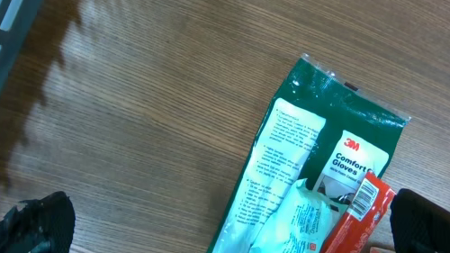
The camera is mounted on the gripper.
**Question:** from the fingertips, is the green package at x=329, y=133 under 9.8 centimetres away
Reply YES or NO.
**Answer:** NO

